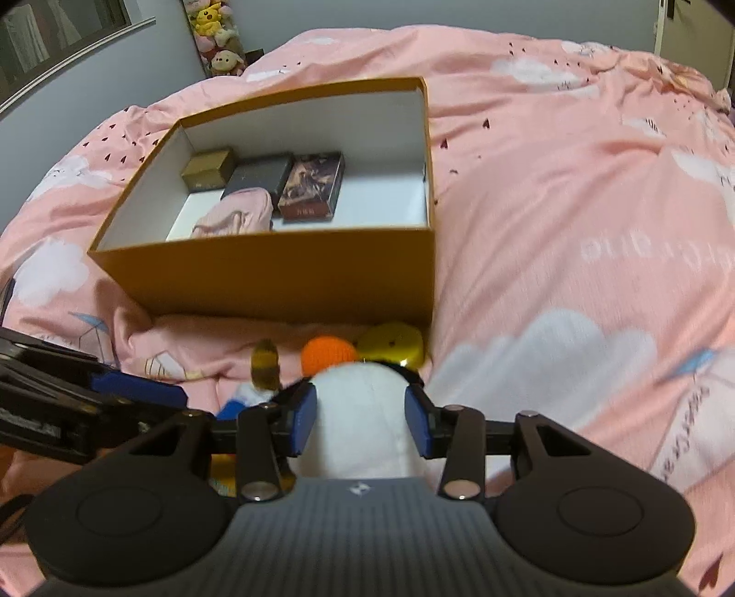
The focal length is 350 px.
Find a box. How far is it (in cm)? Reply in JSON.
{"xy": [363, 266], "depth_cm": 22.1}
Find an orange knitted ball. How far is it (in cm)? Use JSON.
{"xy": [322, 353], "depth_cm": 23.7}
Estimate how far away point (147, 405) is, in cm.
12.3
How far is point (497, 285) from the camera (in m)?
0.210
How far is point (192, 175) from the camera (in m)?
0.363
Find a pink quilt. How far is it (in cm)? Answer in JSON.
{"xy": [585, 164], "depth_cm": 24.5}
